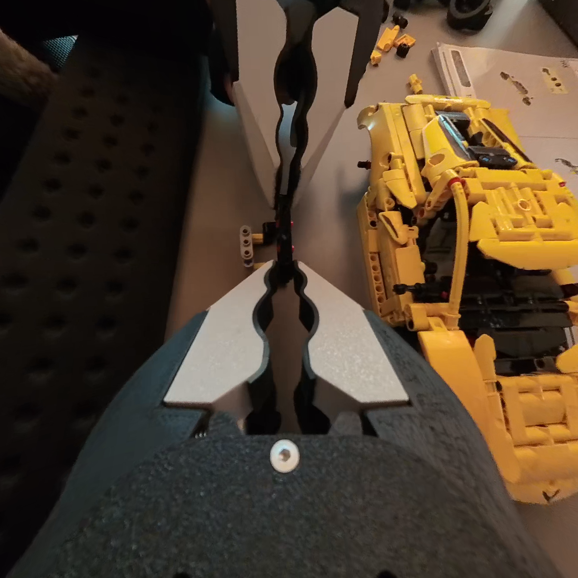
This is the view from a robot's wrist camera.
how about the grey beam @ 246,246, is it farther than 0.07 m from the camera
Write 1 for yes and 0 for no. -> 1
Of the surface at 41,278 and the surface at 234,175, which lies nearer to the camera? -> The surface at 41,278.
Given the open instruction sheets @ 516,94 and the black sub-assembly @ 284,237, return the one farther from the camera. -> The open instruction sheets.
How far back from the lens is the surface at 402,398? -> 0.064 m.
